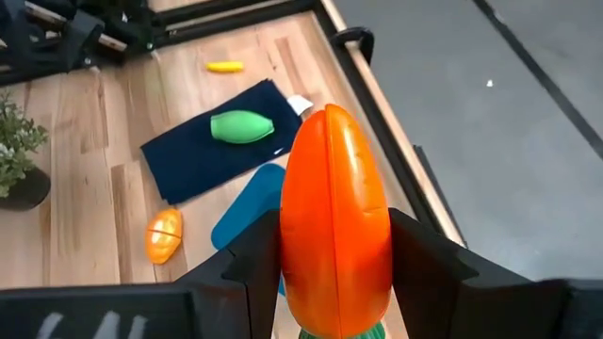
Which would the camera see as farther away: the surface at (544, 144) or the surface at (9, 301)?
the surface at (544, 144)
From the surface at (327, 48), how far is the surface at (492, 289)?
about 561mm
If I'm looking through this camera, how far away is the surface at (492, 289)?
about 53mm
Checking: how far is the surface at (44, 185) from my camera right now?
about 443mm
What is the depth value of the surface at (430, 88)?
about 1574mm
For the log: distance between the surface at (430, 88) and the surface at (44, 185)?
about 1585mm
Estimate depth: the surface at (327, 48).
about 559mm
